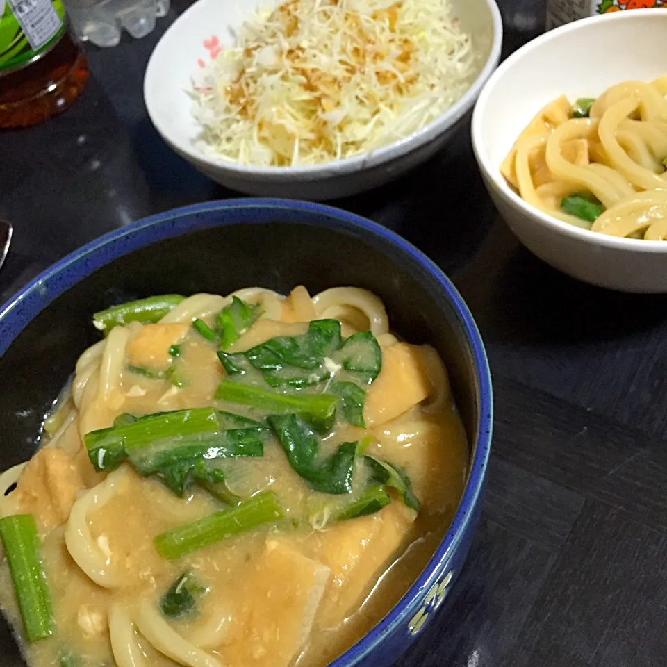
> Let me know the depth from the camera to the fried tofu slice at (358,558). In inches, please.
12.2
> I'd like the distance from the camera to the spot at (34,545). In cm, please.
32.3
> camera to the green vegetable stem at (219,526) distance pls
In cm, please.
31.4
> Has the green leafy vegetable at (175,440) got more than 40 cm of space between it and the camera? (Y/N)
N
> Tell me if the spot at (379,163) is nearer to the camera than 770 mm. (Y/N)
Y
